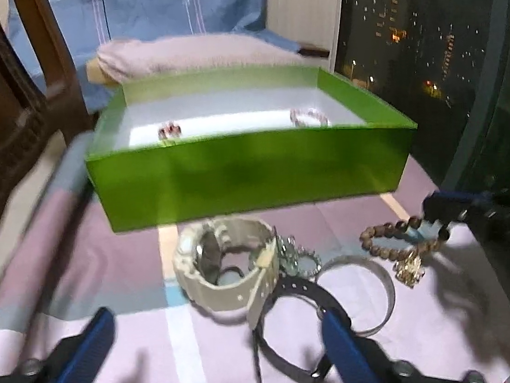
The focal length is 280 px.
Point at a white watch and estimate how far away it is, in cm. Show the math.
Location: (202, 248)
Endpoints: (179, 240), (276, 283)
Apparent size = √((276 − 179)² + (283 − 240)²) = 106 px
True size ≈ 5.9 cm
Distance = focal length × true size / apparent size = 280 × 5.9 / 106 = 15.6 cm
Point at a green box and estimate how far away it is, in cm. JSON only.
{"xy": [151, 185], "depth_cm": 19.5}
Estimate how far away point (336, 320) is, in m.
0.097
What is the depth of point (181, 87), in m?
0.329
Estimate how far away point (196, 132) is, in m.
0.336
